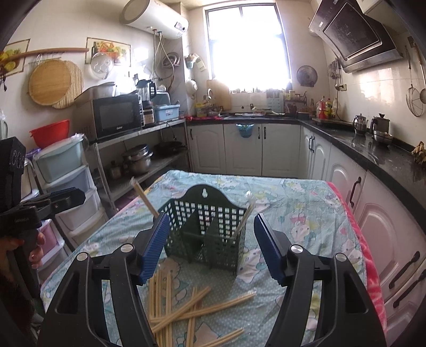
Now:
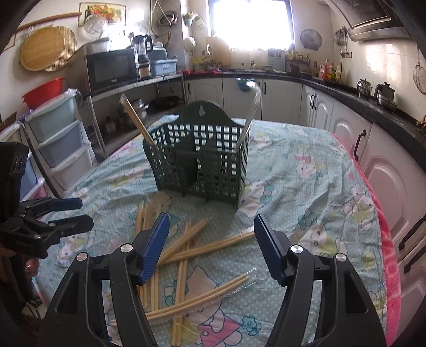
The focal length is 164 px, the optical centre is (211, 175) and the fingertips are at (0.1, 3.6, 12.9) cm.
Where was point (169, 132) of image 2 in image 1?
[175, 207]
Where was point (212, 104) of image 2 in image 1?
[214, 188]
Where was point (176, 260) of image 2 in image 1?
[186, 318]
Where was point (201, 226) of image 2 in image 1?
[206, 291]
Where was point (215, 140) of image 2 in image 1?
[217, 218]
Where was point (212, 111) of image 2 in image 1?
[214, 193]
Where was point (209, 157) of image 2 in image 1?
[212, 240]
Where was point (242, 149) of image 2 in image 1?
[241, 230]
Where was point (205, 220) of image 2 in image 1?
[209, 286]
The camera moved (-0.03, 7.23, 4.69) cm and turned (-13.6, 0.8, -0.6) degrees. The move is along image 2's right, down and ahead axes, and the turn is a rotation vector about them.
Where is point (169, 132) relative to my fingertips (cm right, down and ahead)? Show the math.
Match in image 1: (175, 207)
Lens distortion: too large to triangulate
Depth by eye ≈ 33.3 cm
Right of the camera ≈ -9.0 cm
Down from the camera ≈ -9.1 cm
Offset = (right, down, depth) - fingertips = (-9.0, -9.1, 33.3) - (0.1, 3.6, 12.9) = (-9.1, -12.7, 20.4) cm
Is that point where the fingertips would close? no
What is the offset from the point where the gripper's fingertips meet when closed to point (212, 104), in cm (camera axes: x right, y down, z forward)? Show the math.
Match in image 1: (214, 188)
Lens distortion: too large to triangulate
Depth by eye ≈ 26.1 cm
Right of the camera ≈ 0.2 cm
Down from the camera ≈ -12.0 cm
Offset = (right, down, depth) - fingertips = (0.2, -12.0, 26.1) - (0.1, 3.6, 12.9) = (0.1, -15.6, 13.2) cm
Is that point where the fingertips would close? no
